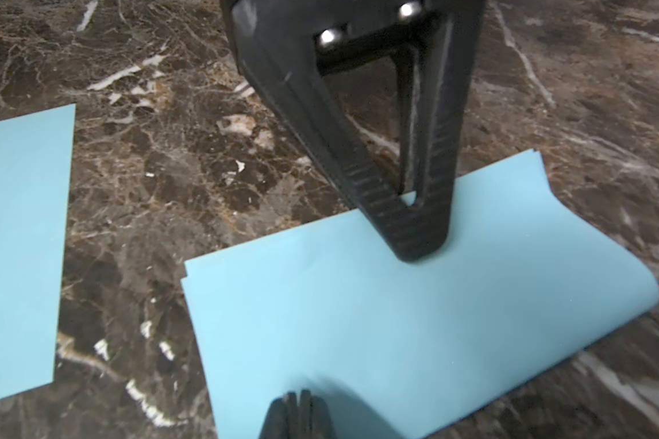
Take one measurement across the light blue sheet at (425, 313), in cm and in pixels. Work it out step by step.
Physical span ≈ 13.2 cm
Endpoints: (207, 384), (625, 249)
Span in the image = √((625 - 207)² + (384 - 249)²) = 439 px
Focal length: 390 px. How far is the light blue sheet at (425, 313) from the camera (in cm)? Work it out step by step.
Distance = focal length × physical span / span in the image = 390 × 13.2 / 439 = 11.7 cm
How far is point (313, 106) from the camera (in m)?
0.096
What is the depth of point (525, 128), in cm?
15.7
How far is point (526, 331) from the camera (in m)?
0.109
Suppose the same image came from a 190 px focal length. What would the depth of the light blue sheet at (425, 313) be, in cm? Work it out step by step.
Distance = focal length × physical span / span in the image = 190 × 13.2 / 439 = 5.7 cm
